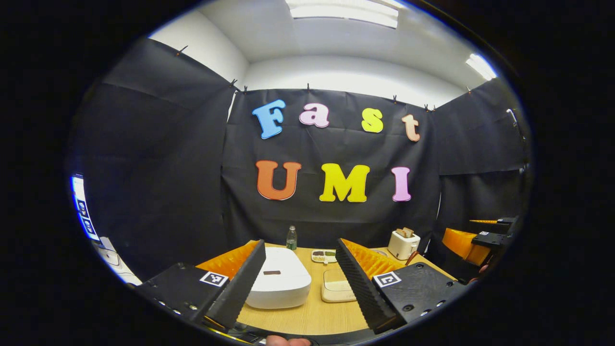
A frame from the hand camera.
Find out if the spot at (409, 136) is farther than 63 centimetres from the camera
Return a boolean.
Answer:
True
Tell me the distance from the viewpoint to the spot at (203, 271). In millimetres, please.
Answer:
62 millimetres
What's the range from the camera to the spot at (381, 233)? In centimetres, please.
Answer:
89.3 centimetres
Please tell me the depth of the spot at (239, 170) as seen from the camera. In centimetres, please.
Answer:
97.6 centimetres
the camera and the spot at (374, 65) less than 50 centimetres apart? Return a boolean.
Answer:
False
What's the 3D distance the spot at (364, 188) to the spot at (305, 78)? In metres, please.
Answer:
1.260 metres
